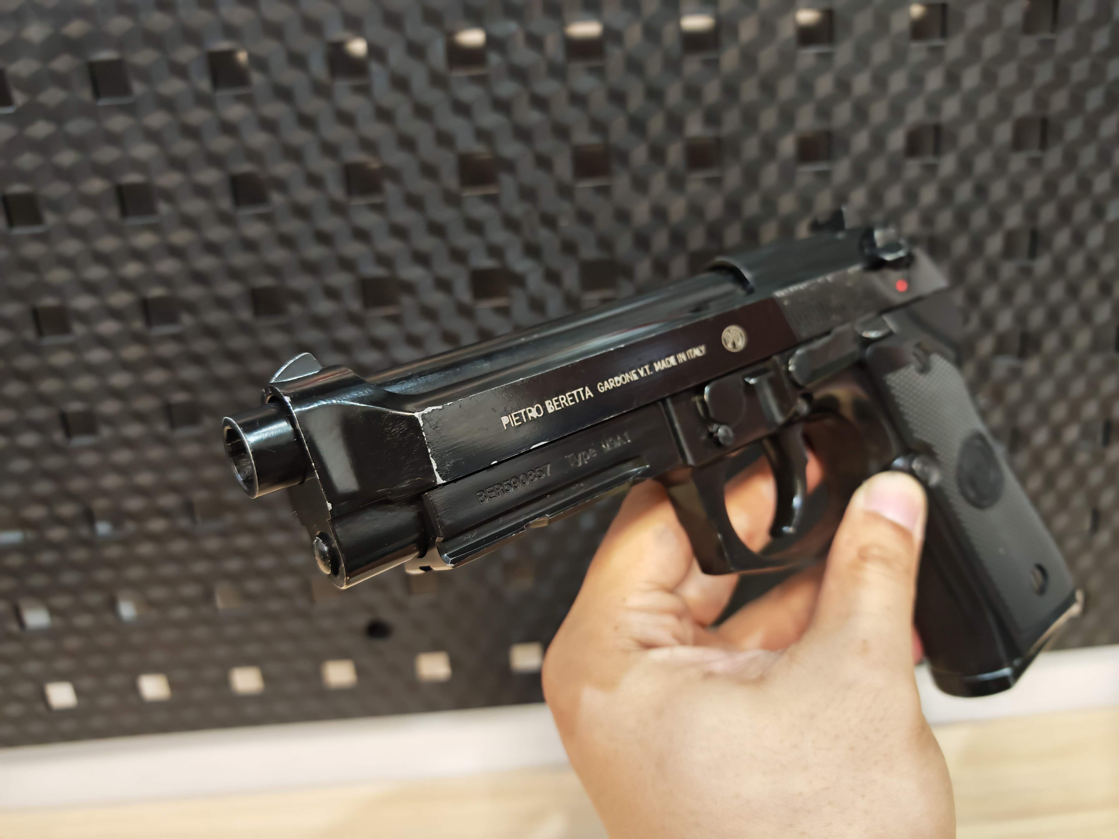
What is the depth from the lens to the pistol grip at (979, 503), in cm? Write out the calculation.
Edge pixels: (908, 353), (1015, 679)
Actual span across the line of sight: about 10.0 cm
Span in pixels = sqrt((1015 - 908)^2 + (679 - 353)^2) = 343 px
Focal length: about 780 px
Depth = focal length * actual span / span in pixels = 780 * 10.0 / 343 = 22.7 cm
